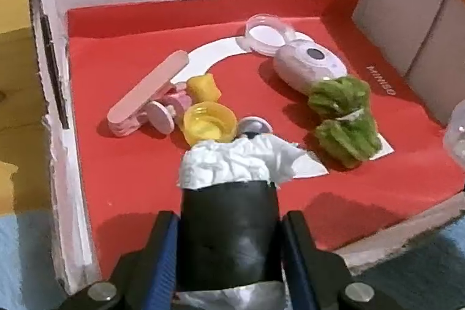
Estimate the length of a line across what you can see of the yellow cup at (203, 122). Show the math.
Real span ≈ 3.2 cm
Endpoints: (180, 125), (236, 119)
Apparent span = √((236 − 180)² + (125 − 119)²) = 56 px
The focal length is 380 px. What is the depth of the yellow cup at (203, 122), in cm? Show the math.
Distance from the camera = focal length × real span ÷ apparent span = 380 × 3.2 ÷ 56 = 21.7 cm
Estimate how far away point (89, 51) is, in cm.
25.7
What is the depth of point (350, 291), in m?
0.077
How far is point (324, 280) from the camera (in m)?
0.083
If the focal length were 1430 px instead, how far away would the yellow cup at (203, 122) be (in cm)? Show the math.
Distance from the camera = focal length × real span ÷ apparent span = 1430 × 3.2 ÷ 56 = 81.7 cm
